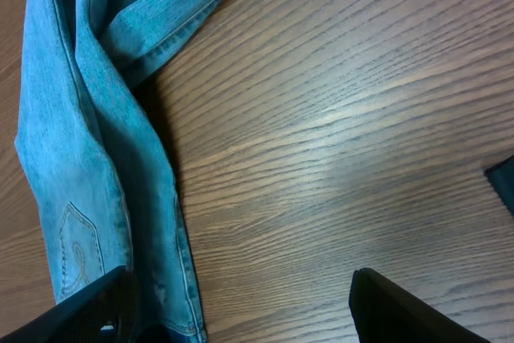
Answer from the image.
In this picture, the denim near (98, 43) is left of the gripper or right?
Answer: The denim near (98, 43)? left.
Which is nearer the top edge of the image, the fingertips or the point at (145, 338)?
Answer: The fingertips are closer to the top edge than the point at (145, 338).
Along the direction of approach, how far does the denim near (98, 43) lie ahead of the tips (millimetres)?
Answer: Roughly 195 mm ahead of the tips.
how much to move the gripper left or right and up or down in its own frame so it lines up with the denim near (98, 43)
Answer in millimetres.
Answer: It's 118 mm to the left and 62 mm up in the gripper's frame.
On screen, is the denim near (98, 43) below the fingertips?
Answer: No.
